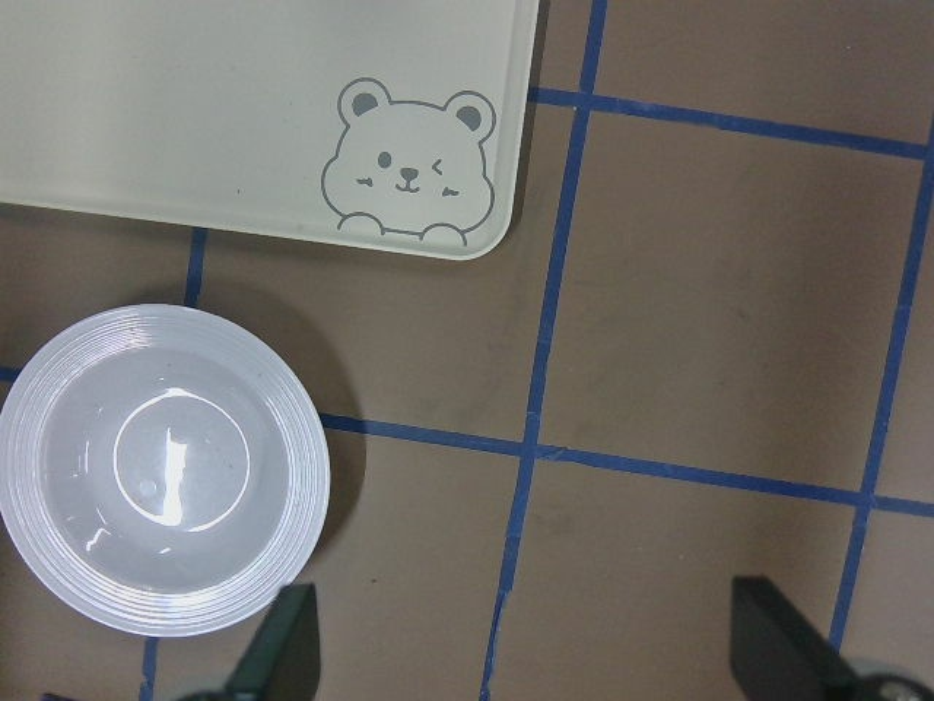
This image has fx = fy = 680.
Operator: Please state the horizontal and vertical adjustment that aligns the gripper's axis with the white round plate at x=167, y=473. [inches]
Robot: left: 8.8, down: 2.3
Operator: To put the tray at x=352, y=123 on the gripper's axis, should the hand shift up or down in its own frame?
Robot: up
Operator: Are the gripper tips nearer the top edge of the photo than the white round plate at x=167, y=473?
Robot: no
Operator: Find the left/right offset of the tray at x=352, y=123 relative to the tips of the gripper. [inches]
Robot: left: 3.7
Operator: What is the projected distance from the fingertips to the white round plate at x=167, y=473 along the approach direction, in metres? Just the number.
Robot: 0.299
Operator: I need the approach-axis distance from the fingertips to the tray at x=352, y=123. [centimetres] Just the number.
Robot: 30.8
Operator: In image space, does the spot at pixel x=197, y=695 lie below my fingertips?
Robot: yes
